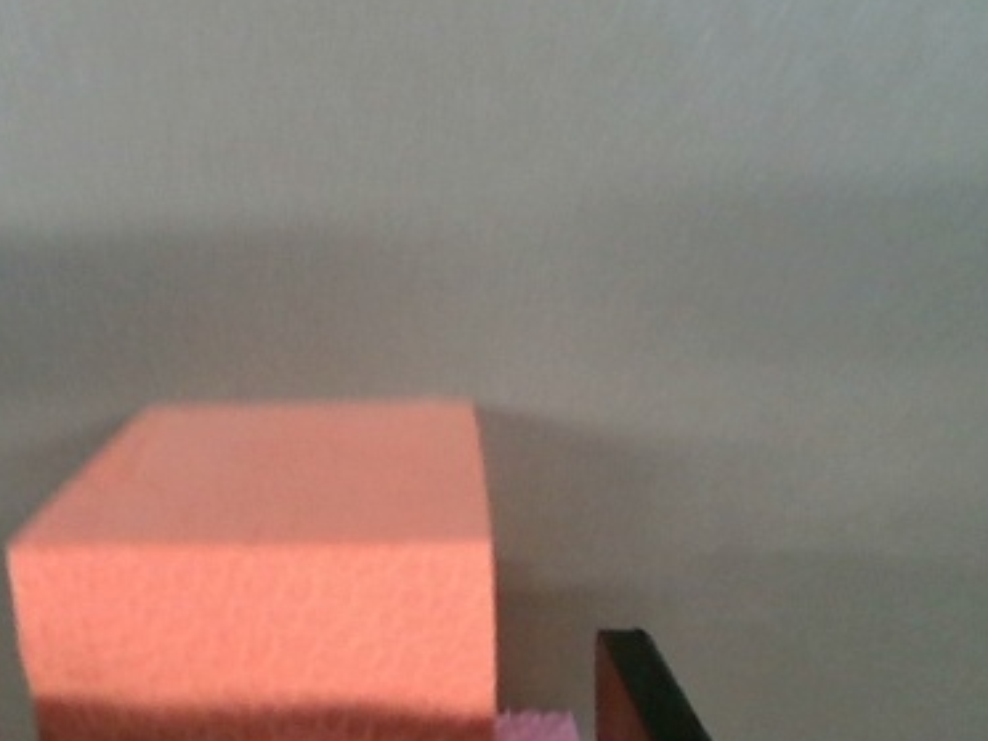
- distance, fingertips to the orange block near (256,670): 0.04 metres
